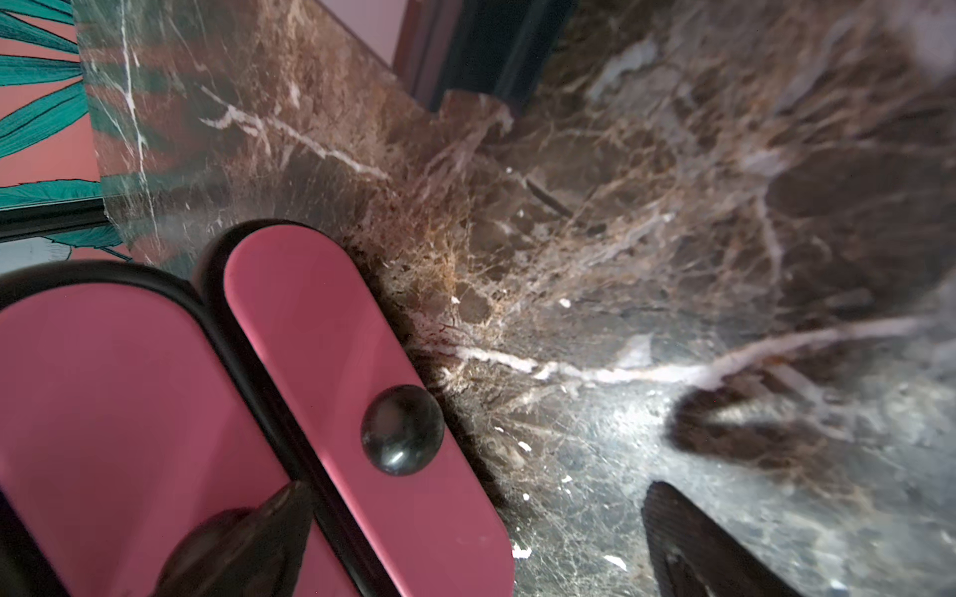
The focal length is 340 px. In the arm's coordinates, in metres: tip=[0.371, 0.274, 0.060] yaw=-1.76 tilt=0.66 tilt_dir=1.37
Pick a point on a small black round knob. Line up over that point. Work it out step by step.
Small black round knob: at (403, 424)
Where the gripper would land: (547, 407)
Gap right in the image ≈ -0.036 m
Gap up in the image ≈ -0.001 m
Image right, in the arm's axes = (cos(yaw), sin(yaw)) = (cos(-1.76), sin(-1.76)) = (-0.188, -0.982)
Image up, in the arm's axes = (-sin(yaw), cos(yaw)) = (0.982, -0.188)
Move = gap right * image right + gap up * image up = -0.036 * (-0.188, -0.982) + (-0.001) * (0.982, -0.188) = (0.006, 0.036) m
Target = tip + move = (0.371, 0.274) + (0.006, 0.036) = (0.377, 0.310) m
Length of the move = sqrt(0.006^2 + 0.036^2) = 0.036 m
Already lined up (within 0.02 m)? 0.036 >= 0.02, so no
